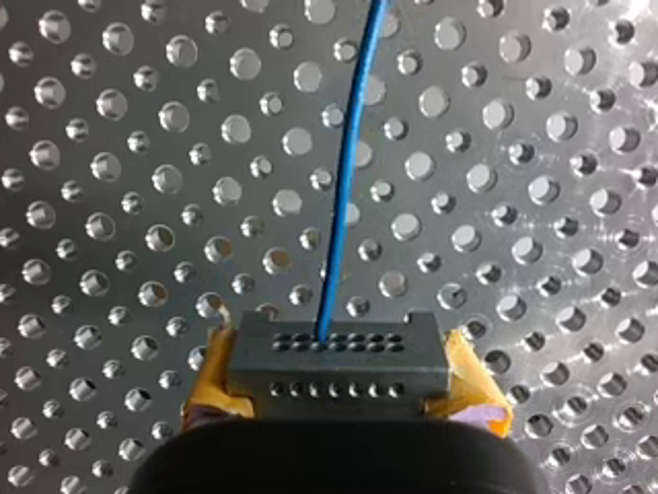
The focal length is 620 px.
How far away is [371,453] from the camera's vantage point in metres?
0.07

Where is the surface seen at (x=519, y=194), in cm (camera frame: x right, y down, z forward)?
(6.1, -1.7, 20.0)

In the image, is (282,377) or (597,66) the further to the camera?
(597,66)

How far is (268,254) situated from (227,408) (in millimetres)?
98

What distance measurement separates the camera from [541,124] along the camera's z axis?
0.20 m

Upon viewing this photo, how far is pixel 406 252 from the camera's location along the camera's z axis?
0.674ft

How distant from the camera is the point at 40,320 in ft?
0.71

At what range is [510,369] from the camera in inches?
8.39

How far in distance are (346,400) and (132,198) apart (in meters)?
0.12

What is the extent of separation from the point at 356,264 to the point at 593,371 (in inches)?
3.52

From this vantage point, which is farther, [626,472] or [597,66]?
[626,472]

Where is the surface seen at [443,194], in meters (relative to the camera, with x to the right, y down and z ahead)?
(0.037, -0.017, 0.202)

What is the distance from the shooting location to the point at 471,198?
20.1cm

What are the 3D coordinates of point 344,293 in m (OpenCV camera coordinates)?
(0.005, 0.016, 0.210)

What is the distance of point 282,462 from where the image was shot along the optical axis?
0.242 ft

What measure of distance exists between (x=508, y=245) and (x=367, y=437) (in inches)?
5.49

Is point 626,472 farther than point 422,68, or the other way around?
point 626,472

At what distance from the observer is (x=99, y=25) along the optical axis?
194 millimetres

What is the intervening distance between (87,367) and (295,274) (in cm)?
8.2

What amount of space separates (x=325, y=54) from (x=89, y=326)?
122mm

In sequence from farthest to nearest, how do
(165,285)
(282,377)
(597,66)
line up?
1. (165,285)
2. (597,66)
3. (282,377)

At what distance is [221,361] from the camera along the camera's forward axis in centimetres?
12.4

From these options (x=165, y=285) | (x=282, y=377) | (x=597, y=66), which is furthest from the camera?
(x=165, y=285)
